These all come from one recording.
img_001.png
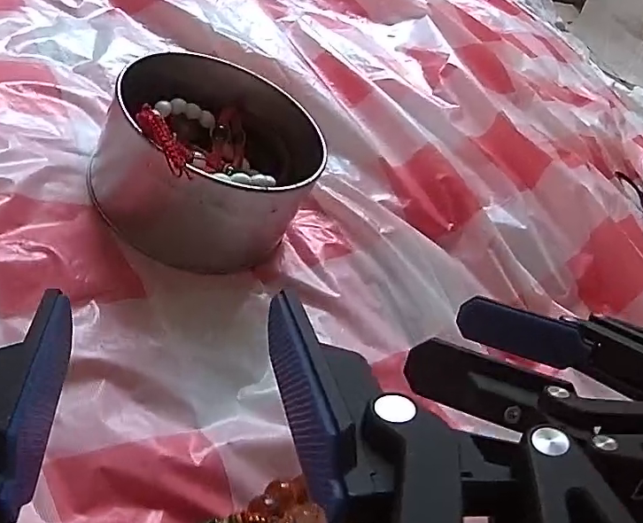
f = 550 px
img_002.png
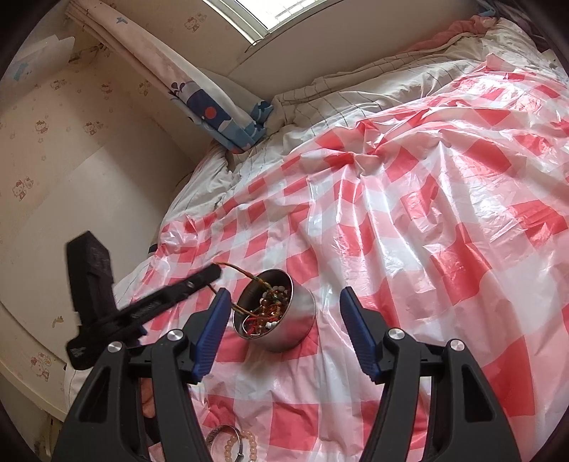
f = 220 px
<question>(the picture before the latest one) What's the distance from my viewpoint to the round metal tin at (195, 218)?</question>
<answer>205 mm</answer>
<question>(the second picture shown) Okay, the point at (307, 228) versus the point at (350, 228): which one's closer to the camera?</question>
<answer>the point at (350, 228)</answer>
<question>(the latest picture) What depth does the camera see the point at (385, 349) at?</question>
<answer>71 mm</answer>
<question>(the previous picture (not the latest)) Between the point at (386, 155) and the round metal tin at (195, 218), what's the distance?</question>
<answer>157 mm</answer>
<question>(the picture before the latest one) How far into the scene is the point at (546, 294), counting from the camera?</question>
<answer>318 mm</answer>
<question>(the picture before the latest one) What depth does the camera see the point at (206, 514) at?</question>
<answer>158 mm</answer>
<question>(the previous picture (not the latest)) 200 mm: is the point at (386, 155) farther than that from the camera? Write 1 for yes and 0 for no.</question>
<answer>1</answer>
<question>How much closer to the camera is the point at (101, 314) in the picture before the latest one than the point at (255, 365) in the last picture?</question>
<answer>60 mm</answer>
